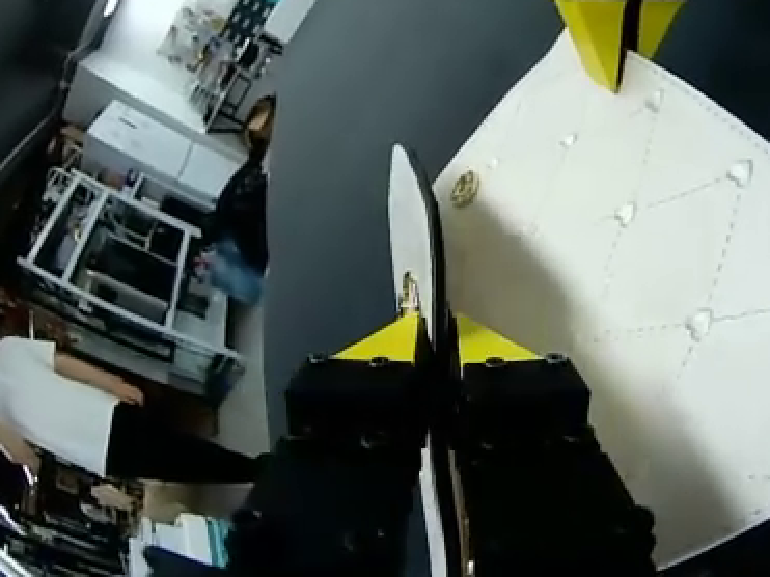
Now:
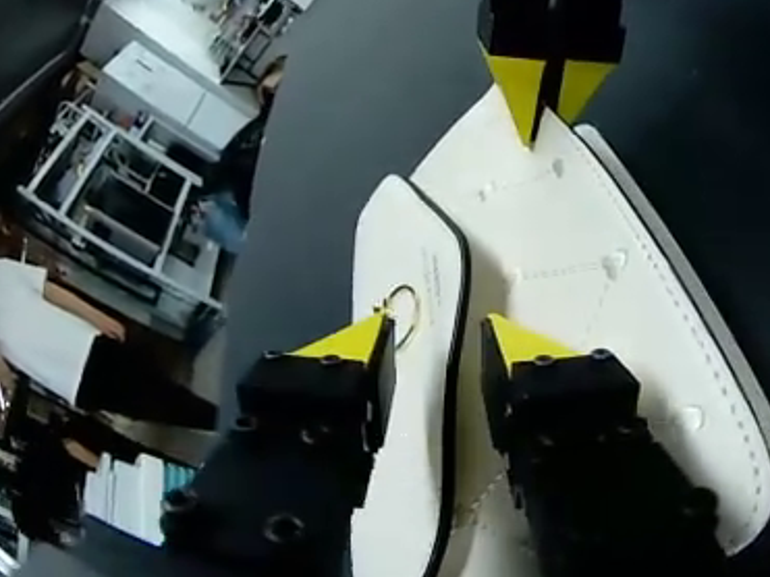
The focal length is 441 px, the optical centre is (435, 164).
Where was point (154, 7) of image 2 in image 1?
[130, 63]
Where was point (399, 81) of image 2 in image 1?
[415, 85]
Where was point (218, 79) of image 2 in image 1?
[203, 129]
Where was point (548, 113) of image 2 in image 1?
[631, 53]
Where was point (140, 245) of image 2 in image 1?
[148, 304]
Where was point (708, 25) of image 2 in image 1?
out of view
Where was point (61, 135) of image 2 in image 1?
[54, 202]
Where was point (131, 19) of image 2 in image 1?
[109, 78]
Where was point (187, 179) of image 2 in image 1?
[186, 231]
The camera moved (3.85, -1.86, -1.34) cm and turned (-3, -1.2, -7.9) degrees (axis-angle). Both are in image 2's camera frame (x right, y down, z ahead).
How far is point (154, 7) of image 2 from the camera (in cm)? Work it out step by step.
Match in image 1: (130, 63)
Lens distortion: too large to triangulate
Depth by eye ≈ 477.6 cm
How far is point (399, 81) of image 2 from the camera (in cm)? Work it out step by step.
Match in image 1: (415, 85)
Lens distortion: small
With the camera's turn undone = (415, 85) rotated by (3, 1.2, 7.9) degrees = (437, 60)
Shift in x = 437 - 399 = 38 px
Pixels from centre = 437 - 435 = 2 px
Depth = (focal length * move right - pixels from centre * move ahead) / shift = (441 * 3.85 - 2 * (-1.34)) / 38 = (1697.85 - (-2.68)) / 38 = 1700.53 / 38 = 44.8 cm
